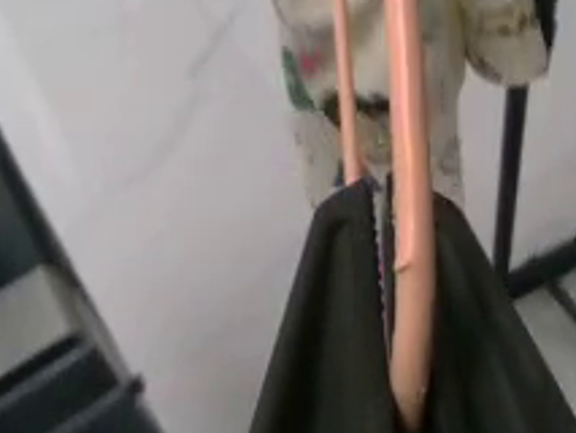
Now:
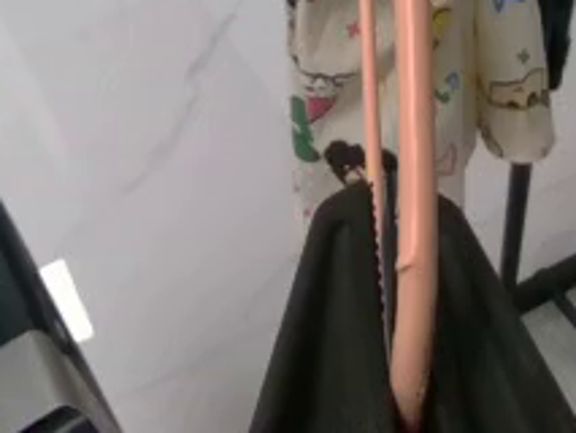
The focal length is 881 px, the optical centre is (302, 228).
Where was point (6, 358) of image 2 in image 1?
[18, 291]
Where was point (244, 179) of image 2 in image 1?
[245, 172]
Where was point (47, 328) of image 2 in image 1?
[56, 263]
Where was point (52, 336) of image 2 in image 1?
[61, 270]
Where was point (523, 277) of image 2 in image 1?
[515, 264]
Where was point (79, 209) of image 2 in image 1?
[84, 201]
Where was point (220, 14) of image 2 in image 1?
[222, 14]
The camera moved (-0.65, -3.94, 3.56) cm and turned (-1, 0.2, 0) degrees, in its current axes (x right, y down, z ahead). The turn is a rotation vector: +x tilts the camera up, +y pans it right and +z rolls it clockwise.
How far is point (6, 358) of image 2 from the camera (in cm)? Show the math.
Match in image 1: (18, 291)
Lens distortion: small
Without the rotation = (18, 291) rotated by (1, -0.2, 0) degrees = (15, 276)
Parallax in y = 276 − 358 = -82 px
Pixels from centre = 276 − 228 = 48 px
Depth = (focal length × move down − pixels from centre × move ahead) / parallax = (881 × (-3.94) − 48 × 3.56) / (-82) = (-3471.14 − 170.88) / (-82) = -3642.02 / (-82) = 44.4 cm
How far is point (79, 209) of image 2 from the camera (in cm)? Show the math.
Match in image 1: (84, 201)
Lens distortion: small
Without the rotation = (84, 201) rotated by (1, -0.2, 0) degrees = (81, 186)
Parallax in y = 186 − 209 = -23 px
Pixels from centre = 186 − 228 = -42 px
Depth = (focal length × move down − pixels from centre × move ahead) / parallax = (881 × (-3.94) − (-42) × 3.56) / (-23) = (-3471.14 − (-149.52)) / (-23) = -3321.62 / (-23) = 144.4 cm
